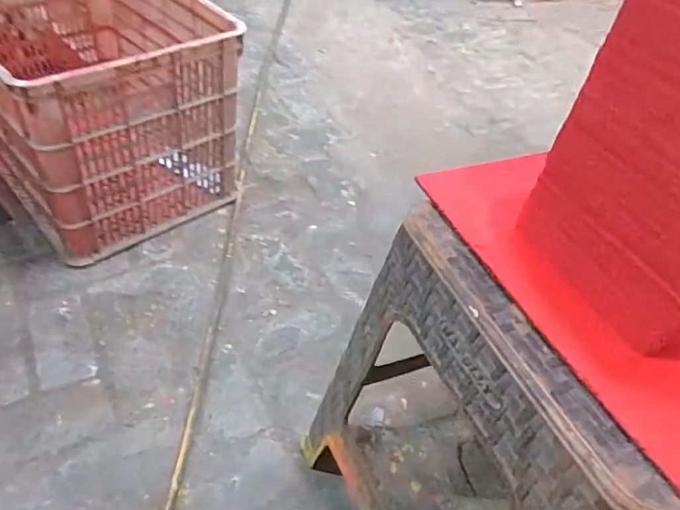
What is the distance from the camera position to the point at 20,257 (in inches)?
40.61

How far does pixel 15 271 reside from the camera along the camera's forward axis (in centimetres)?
99.6

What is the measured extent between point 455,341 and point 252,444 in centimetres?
49.2

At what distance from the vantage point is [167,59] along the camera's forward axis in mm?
871

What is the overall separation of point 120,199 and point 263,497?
0.613 meters

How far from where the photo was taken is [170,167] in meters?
1.035

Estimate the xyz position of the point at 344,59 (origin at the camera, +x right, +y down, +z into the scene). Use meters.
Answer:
(0.011, -0.671, 1.820)

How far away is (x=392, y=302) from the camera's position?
47.6 centimetres

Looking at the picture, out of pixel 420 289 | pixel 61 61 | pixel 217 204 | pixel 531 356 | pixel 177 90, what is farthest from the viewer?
pixel 61 61

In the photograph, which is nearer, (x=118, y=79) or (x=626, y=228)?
(x=626, y=228)

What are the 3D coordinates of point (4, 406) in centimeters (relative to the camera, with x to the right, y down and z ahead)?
(-52.9, 23.9, 77.4)

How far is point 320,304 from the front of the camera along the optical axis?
0.987m

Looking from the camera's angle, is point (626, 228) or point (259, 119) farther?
point (259, 119)

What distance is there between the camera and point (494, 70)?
1.872 metres

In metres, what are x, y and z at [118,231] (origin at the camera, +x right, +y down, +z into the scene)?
(-0.448, -0.048, 1.018)

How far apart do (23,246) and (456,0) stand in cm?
206.2

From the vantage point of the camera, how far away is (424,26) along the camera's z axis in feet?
6.937

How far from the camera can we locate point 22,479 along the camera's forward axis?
2.290 feet

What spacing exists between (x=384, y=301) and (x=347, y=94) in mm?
1256

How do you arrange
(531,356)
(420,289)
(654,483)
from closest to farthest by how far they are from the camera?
(654,483) < (531,356) < (420,289)

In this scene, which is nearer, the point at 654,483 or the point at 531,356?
the point at 654,483

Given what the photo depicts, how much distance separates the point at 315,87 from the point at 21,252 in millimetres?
981

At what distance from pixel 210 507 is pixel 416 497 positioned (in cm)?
29.1
